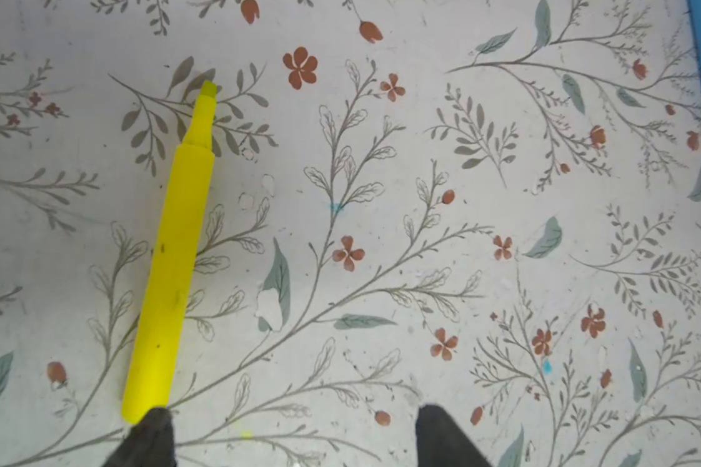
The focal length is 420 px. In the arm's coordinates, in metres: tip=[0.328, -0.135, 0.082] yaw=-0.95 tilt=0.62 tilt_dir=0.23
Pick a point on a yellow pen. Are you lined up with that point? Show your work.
Yellow pen: pixel (173, 266)
Spot straight below the gripper: (243, 345)
Offset right in the image ≈ -0.028 m
Offset up in the image ≈ 0.031 m
Image right, in the arm's axes = (cos(yaw), sin(yaw)) = (cos(-0.95), sin(-0.95)) = (0.582, -0.813)
Image up, in the arm's axes = (-sin(yaw), cos(yaw)) = (0.813, 0.582)
Move = offset right × image right + offset up × image up = -0.028 × (0.582, -0.813) + 0.031 × (0.813, 0.582) = (0.009, 0.041) m
Target = tip + move = (0.328, -0.135) + (0.009, 0.041) = (0.337, -0.094) m
Distance to move = √(0.009² + 0.041²) = 0.042 m
Lined up (within 0.02 m)? 0.042 ≥ 0.02, so no
